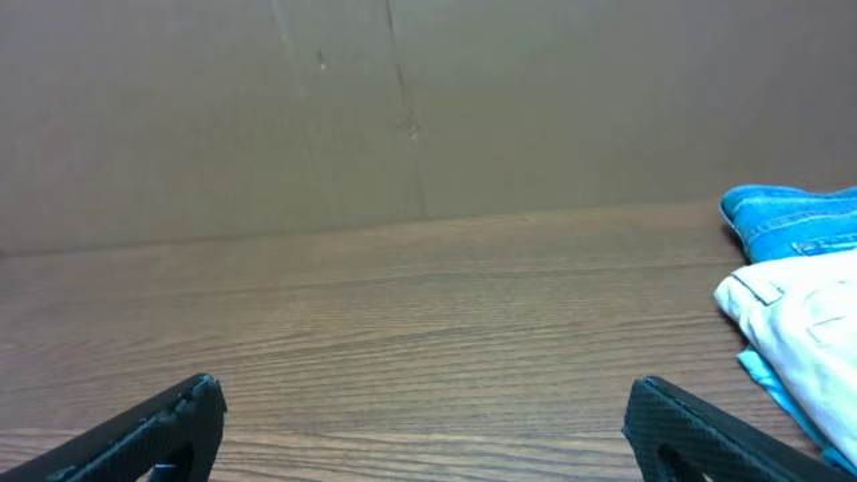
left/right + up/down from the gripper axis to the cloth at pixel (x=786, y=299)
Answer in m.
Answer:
right by 0.250 meters and down by 0.090 meters
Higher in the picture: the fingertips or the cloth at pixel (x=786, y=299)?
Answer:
the cloth at pixel (x=786, y=299)
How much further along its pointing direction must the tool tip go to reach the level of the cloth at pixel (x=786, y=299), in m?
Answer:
~0.184 meters
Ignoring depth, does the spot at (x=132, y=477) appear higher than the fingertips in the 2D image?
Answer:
no
